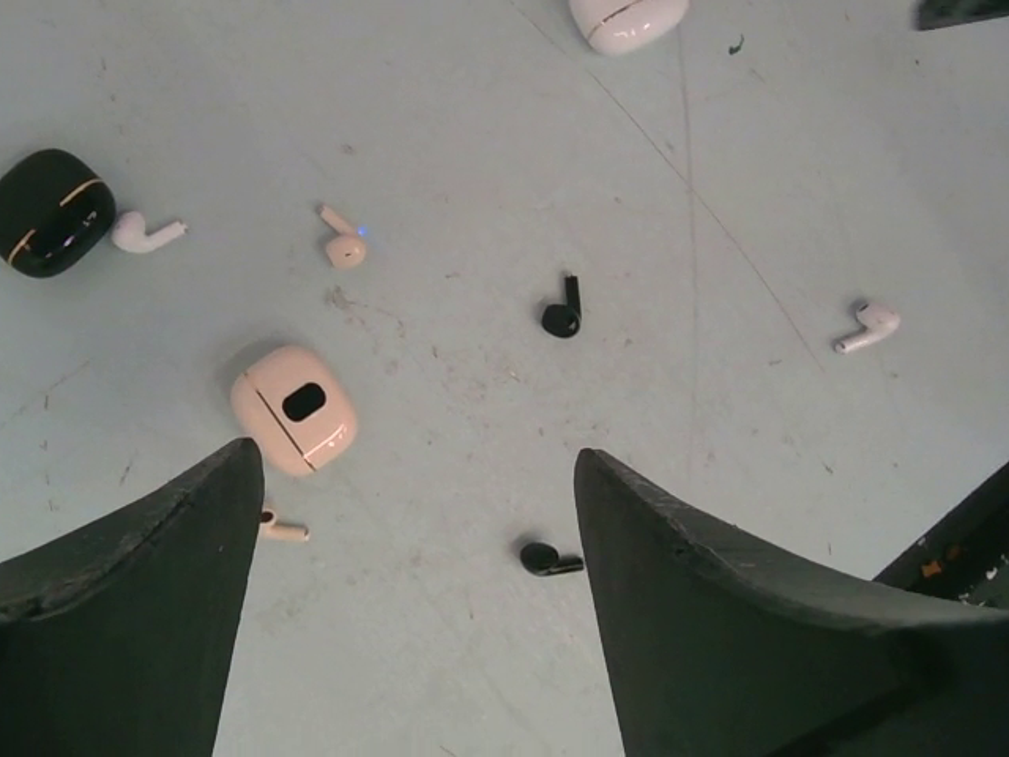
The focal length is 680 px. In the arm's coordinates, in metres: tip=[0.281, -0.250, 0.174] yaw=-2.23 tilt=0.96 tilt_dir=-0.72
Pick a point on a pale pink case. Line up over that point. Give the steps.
Pale pink case: pixel (294, 410)
Where the gripper would land: (387, 446)
Offset right in the picture ≈ -0.041 m
Offset up in the picture ≈ 0.015 m
Picture right, in the arm's axes = (cos(yaw), sin(yaw)) = (cos(-2.23), sin(-2.23)) = (-0.612, -0.790)
Picture up, in the arm's axes = (-sin(yaw), cos(yaw)) = (0.790, -0.612)
Move = offset right × picture right + offset up × picture up = -0.041 × (-0.612, -0.790) + 0.015 × (0.790, -0.612) = (0.037, 0.023) m
Goal = tip + move = (0.281, -0.250) + (0.037, 0.023) = (0.318, -0.227) m
Distance to move = √(0.037² + 0.023²) = 0.044 m
Lined up before the move (within 0.02 m)? 0.044 ≥ 0.02, so no
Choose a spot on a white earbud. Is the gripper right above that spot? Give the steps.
White earbud: pixel (131, 237)
Where the gripper would land: (387, 446)
Offset right in the picture ≈ -0.114 m
Offset up in the picture ≈ 0.094 m
Picture right, in the arm's axes = (cos(yaw), sin(yaw)) = (cos(-2.23), sin(-2.23)) = (-0.612, -0.790)
Picture up, in the arm's axes = (-sin(yaw), cos(yaw)) = (0.790, -0.612)
Move = offset right × picture right + offset up × picture up = -0.114 × (-0.612, -0.790) + 0.094 × (0.790, -0.612) = (0.144, 0.033) m
Goal = tip + move = (0.281, -0.250) + (0.144, 0.033) = (0.425, -0.217) m
Distance to move = √(0.144² + 0.033²) = 0.148 m
Lined up (within 0.02 m)? 0.148 ≥ 0.02, so no
